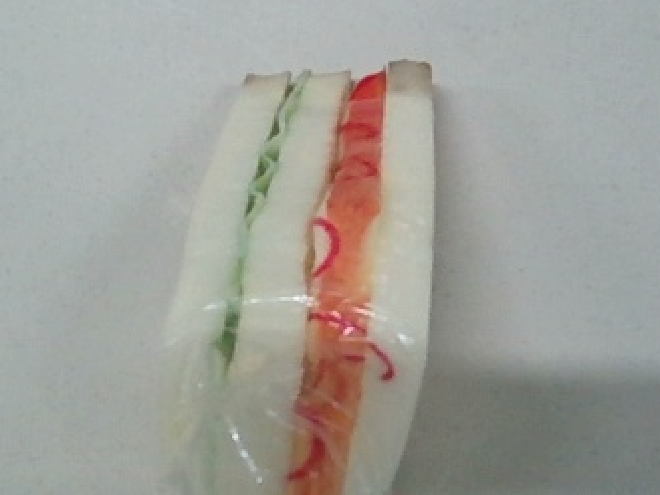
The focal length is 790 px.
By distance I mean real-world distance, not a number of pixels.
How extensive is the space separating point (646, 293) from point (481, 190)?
51mm

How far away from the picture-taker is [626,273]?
0.670ft

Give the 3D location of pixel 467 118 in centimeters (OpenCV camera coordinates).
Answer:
(3.6, -3.4, 20.6)

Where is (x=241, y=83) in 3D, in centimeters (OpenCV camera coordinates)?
(-2.4, -4.3, 21.0)

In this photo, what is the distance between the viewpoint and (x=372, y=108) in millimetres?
183

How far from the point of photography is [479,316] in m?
0.206

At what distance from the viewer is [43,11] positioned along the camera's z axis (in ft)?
0.698

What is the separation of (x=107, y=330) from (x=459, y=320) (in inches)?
3.74

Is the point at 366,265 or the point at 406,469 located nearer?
the point at 366,265

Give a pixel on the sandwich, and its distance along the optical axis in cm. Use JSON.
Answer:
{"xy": [305, 358], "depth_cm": 13.6}

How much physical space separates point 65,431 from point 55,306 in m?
0.035

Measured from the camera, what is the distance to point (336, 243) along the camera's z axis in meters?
0.152

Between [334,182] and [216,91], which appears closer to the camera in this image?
[334,182]

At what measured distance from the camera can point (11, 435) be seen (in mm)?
216

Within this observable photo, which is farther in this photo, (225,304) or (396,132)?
(396,132)

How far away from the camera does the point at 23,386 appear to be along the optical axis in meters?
0.216

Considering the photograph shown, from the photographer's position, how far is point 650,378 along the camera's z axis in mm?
204
